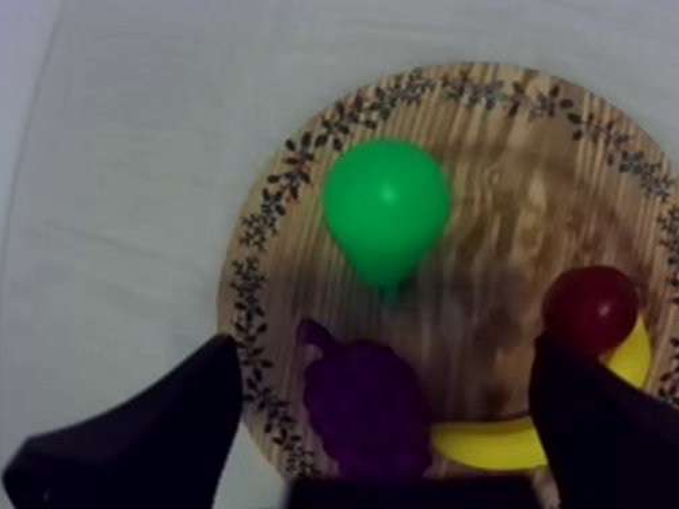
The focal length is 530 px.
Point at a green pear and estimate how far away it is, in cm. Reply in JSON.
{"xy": [385, 210], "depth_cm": 27.4}
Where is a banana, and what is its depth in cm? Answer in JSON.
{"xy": [506, 437], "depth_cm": 30.0}
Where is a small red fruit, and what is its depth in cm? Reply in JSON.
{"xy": [591, 310], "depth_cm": 27.8}
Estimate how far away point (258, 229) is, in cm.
33.4
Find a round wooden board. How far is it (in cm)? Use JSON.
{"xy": [506, 190], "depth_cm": 32.1}
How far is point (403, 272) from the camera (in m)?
0.303
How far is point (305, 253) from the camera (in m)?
0.332
